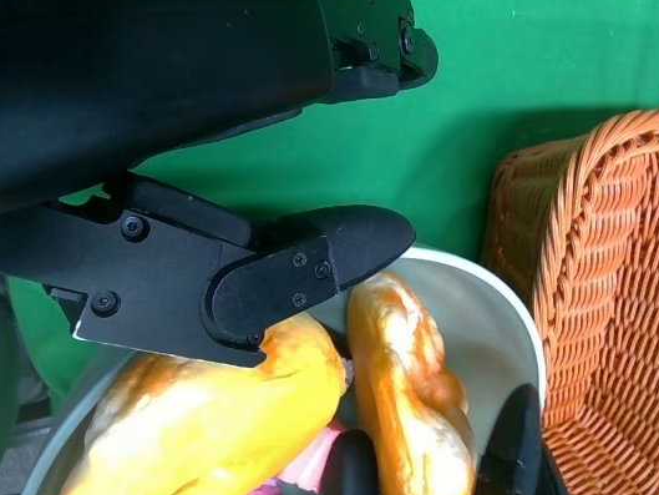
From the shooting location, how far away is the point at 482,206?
255 mm

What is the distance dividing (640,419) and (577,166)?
0.811 ft

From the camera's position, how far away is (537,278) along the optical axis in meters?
0.18

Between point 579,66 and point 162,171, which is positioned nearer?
point 162,171

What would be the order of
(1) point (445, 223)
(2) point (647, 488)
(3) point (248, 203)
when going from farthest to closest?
(2) point (647, 488) → (1) point (445, 223) → (3) point (248, 203)

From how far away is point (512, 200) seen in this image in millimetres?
227

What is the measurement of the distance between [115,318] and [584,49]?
25.2 centimetres

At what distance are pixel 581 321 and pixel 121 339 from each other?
288 millimetres

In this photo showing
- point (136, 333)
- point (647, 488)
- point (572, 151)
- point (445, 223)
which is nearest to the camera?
point (136, 333)

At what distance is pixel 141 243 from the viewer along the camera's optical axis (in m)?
0.10

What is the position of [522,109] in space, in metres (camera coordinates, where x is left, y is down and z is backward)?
(-0.097, -0.070, -0.240)

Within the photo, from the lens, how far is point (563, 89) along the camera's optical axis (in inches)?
9.66

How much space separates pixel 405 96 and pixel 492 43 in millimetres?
50

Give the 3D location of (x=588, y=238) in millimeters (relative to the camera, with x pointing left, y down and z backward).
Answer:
(-151, -5, -279)

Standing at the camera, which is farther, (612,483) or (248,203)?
(612,483)

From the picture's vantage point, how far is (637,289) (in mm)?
305

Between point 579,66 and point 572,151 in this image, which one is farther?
point 579,66

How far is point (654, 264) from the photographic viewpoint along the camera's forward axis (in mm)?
294

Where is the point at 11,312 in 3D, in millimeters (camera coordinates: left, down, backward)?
(123, 25, -193)

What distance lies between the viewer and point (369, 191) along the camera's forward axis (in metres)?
0.23

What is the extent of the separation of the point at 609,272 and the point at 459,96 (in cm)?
16.2

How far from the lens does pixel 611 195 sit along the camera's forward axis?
270mm

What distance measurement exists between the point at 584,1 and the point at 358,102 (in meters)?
0.13
